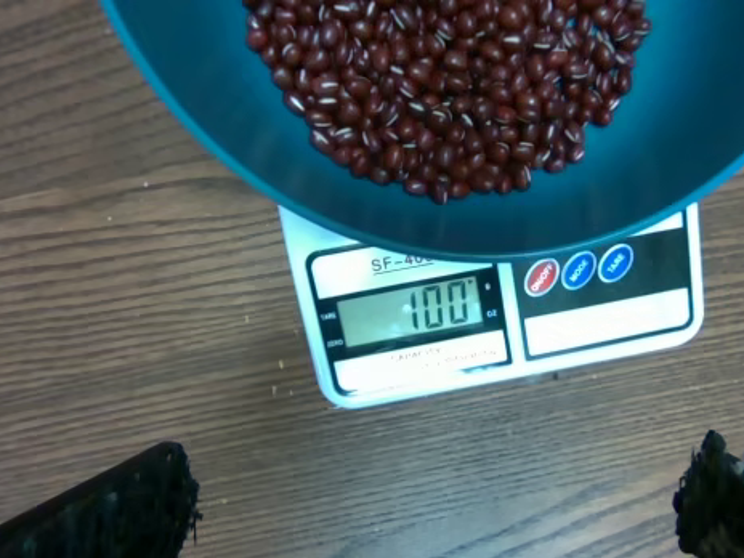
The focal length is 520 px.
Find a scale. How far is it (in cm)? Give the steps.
Pixel: (424, 327)
Opposite edges: (301, 308), (701, 304)
Span in the image = sqrt((701 - 301)^2 + (308 - 304)^2) = 400 px
Actual span ≈ 15.3 cm
Depth = focal length * actual span / span in the image = 520 * 15.3 / 400 = 19.9 cm
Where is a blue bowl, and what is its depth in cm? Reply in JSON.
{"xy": [733, 56], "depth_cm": 13.5}
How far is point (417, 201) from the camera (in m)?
0.156
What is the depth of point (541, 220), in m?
0.136
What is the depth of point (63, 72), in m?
0.197
